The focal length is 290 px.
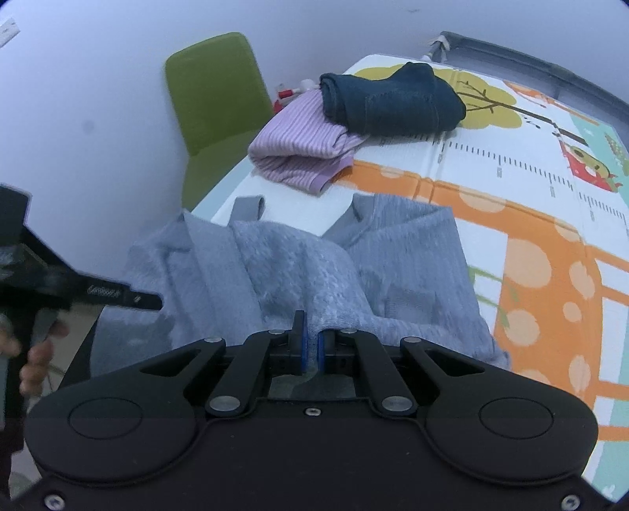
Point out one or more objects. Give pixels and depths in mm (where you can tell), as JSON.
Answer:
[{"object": "sweatshirt", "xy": [315, 267]}, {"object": "mat", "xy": [531, 189], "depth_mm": 389}]

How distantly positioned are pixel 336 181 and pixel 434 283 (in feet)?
0.713

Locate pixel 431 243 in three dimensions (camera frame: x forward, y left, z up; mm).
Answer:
(330, -136, 15)

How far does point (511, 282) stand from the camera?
12.32 inches

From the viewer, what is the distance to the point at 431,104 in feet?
1.372

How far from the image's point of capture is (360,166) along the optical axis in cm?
44.4

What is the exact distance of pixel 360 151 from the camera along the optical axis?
18.24 inches

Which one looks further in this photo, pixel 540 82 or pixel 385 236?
pixel 540 82

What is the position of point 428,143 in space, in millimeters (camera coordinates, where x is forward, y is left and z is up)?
(460, -195, 196)

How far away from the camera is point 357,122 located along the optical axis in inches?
16.82

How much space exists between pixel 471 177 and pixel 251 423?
472 millimetres

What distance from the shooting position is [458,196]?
392 millimetres

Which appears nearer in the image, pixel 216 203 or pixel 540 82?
pixel 216 203

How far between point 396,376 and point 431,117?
0.478m

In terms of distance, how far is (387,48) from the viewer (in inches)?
48.65

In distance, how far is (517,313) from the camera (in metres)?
0.290

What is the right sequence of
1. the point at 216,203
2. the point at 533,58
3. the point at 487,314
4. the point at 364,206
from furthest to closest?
1. the point at 533,58
2. the point at 216,203
3. the point at 364,206
4. the point at 487,314

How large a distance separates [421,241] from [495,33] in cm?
146.9
